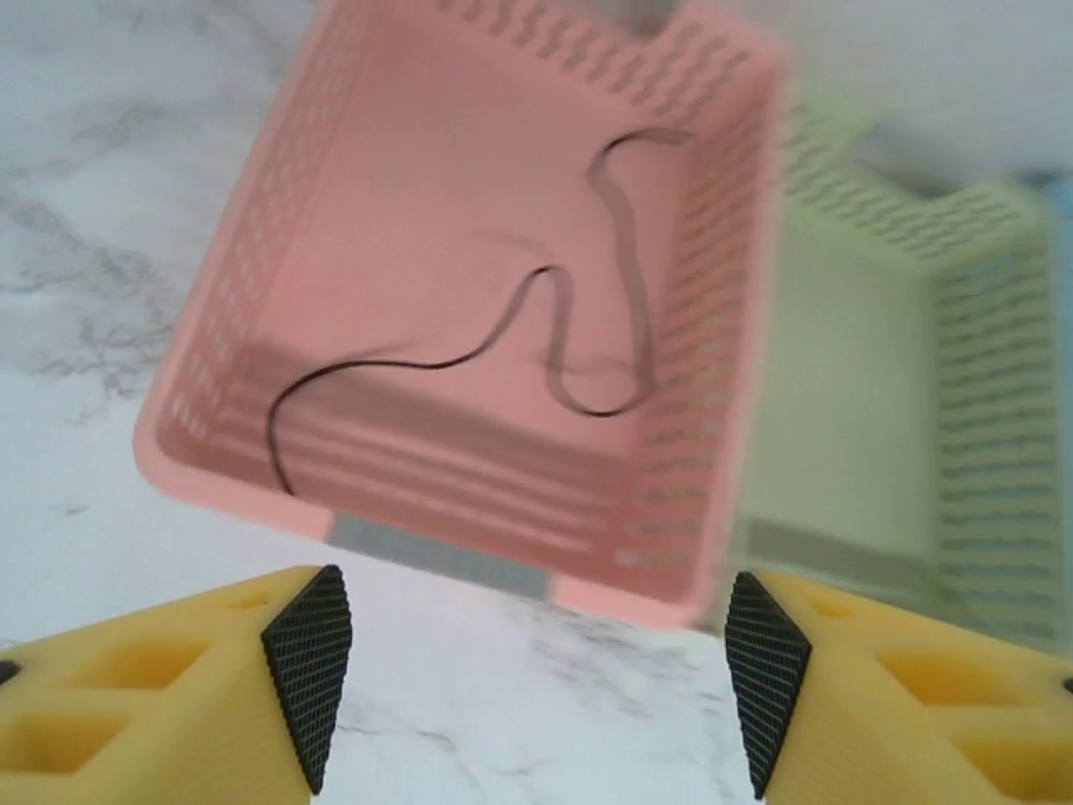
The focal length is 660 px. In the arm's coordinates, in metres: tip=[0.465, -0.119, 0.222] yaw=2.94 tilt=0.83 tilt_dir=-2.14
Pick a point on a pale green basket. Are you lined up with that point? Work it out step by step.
Pale green basket: at (902, 485)
Going straight down, the gripper lands at: (365, 577)
Error right in the image ≈ 0.326 m
Error up in the image ≈ 0.057 m
Image right, in the arm's axes = (cos(yaw), sin(yaw)) = (cos(2.94), sin(2.94)) = (-0.980, 0.200)
Image up, in the arm's axes = (-sin(yaw), cos(yaw)) = (-0.200, -0.980)
Move = error right × image right + error up × image up = 0.326 × (-0.980, 0.200) + 0.057 × (-0.200, -0.980) = (-0.331, 0.009) m
New position = tip + move = (0.465, -0.119) + (-0.331, 0.009) = (0.134, -0.110) m
Length of the move = √((-0.331)² + 0.009²) = 0.331 m
Lined up (within 0.02 m)? 0.331 ≥ 0.02, so no
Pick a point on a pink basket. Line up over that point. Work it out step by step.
Pink basket: at (433, 129)
Going straight down, the gripper lands at: (365, 577)
Error right in the image ≈ 0.017 m
Error up in the image ≈ 0.227 m
Image right, in the arm's axes = (cos(yaw), sin(yaw)) = (cos(2.94), sin(2.94)) = (-0.980, 0.200)
Image up, in the arm's axes = (-sin(yaw), cos(yaw)) = (-0.200, -0.980)
Move = error right × image right + error up × image up = 0.017 × (-0.980, 0.200) + 0.227 × (-0.200, -0.980) = (-0.062, -0.219) m
New position = tip + move = (0.465, -0.119) + (-0.062, -0.219) = (0.403, -0.338) m
Length of the move = √((-0.062)² + (-0.219)²) = 0.228 m
Lined up to begin with (within 0.02 m)? 0.228 ≥ 0.02, so no
